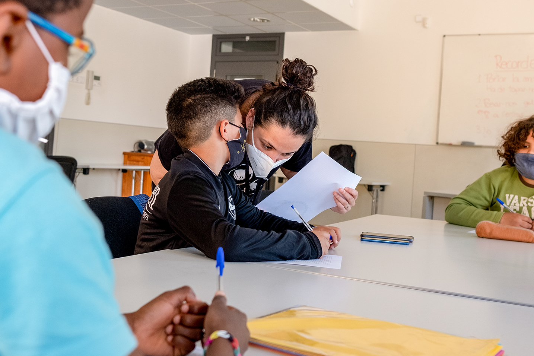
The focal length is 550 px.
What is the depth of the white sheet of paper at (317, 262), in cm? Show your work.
Opposite edges: (268, 262), (340, 268)
Actual span ≈ 19.2 cm
Apparent span = √((340 - 268)² + (268 - 262)²) = 72 px
Distance from the camera = focal length · actual span / apparent span = 550 · 19.2 / 72 = 146.7 cm
